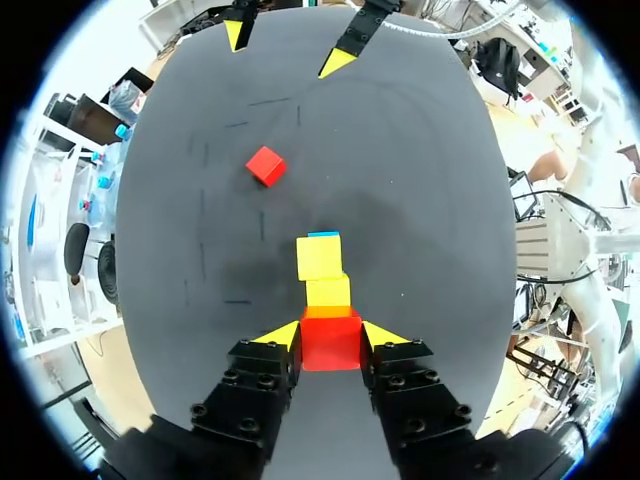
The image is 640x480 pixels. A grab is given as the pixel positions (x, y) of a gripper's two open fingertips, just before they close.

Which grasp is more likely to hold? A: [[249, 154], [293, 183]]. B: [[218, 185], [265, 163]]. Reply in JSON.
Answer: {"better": "A", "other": "finger_hits_object"}

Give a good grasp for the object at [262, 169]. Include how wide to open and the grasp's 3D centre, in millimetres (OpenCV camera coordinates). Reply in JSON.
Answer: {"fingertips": [[244, 182], [294, 158]], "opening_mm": 65, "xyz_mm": [-71, -87, 228]}

